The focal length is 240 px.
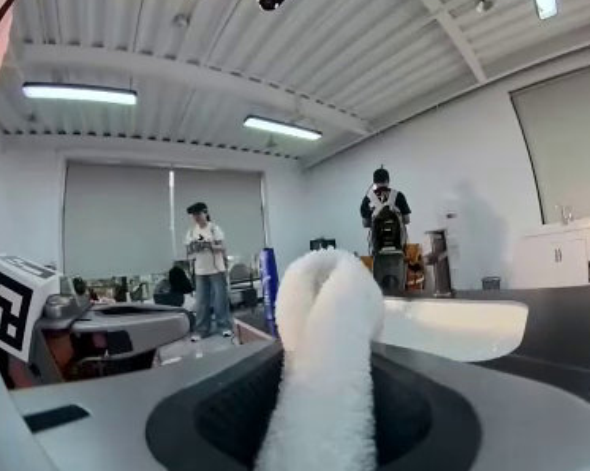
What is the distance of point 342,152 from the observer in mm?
4286

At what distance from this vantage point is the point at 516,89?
6.289 ft

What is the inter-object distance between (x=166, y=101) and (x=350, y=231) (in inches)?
139.07

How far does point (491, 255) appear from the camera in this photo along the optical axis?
8.049 ft

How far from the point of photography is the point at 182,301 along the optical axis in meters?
3.463

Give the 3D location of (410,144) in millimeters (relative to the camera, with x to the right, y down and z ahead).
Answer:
(1740, -1377, 3209)

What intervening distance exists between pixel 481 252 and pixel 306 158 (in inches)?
145.09

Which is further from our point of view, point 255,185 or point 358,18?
point 255,185

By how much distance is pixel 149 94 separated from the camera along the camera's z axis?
2.401 meters

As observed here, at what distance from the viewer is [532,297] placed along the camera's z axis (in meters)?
0.377

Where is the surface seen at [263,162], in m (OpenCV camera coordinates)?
(-0.642, -1.454, 4.604)

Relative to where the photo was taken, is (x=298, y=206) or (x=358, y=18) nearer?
(x=358, y=18)

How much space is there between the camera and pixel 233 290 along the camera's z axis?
4226 millimetres

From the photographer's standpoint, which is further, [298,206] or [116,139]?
[298,206]

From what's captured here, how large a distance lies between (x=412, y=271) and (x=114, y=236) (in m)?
4.421

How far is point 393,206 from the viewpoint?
2086mm

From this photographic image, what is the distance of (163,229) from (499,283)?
196.02 inches
